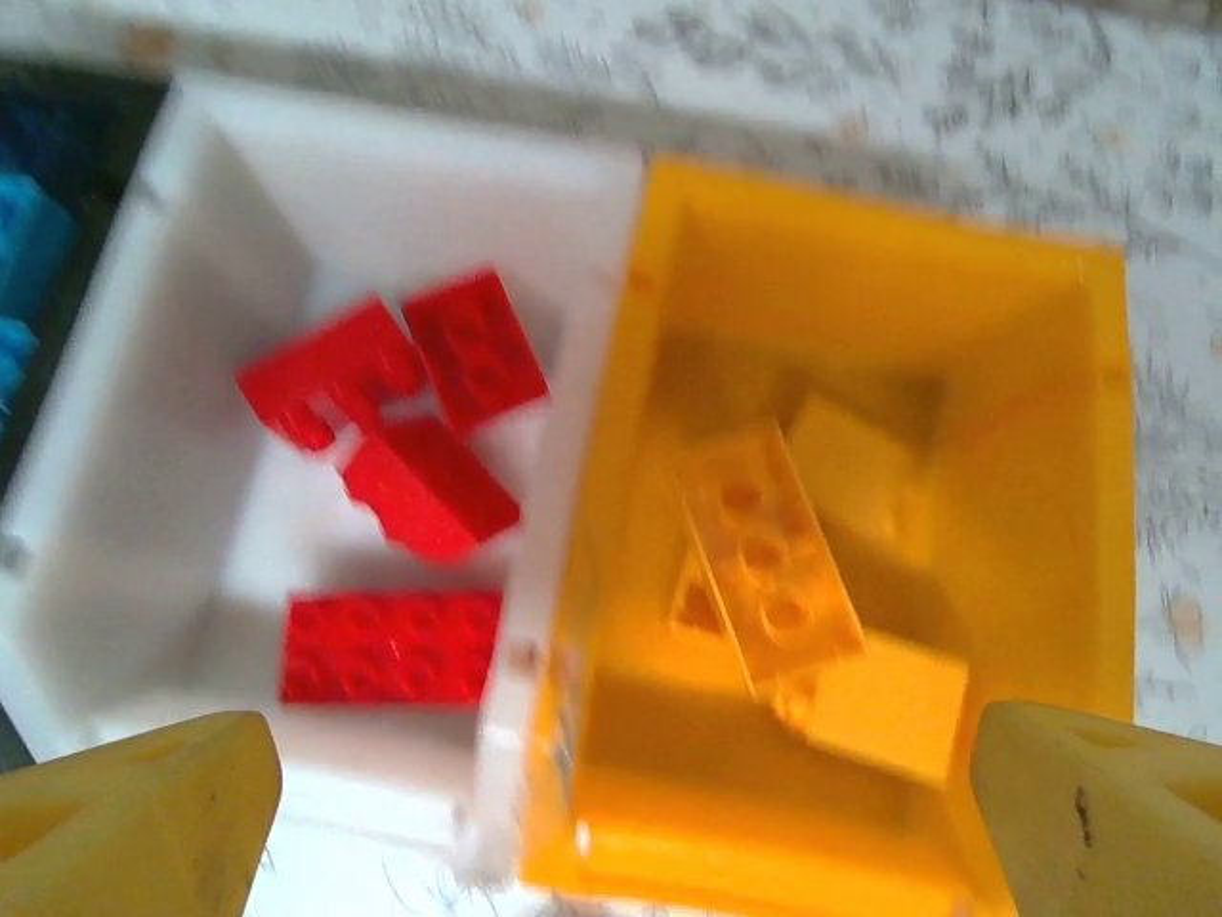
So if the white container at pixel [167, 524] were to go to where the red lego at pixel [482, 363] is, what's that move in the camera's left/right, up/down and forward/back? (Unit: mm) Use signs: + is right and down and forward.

[81, -46, 26]

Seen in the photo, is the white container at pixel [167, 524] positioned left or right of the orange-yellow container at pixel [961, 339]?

left

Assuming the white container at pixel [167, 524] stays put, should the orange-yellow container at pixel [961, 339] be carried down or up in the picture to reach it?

down

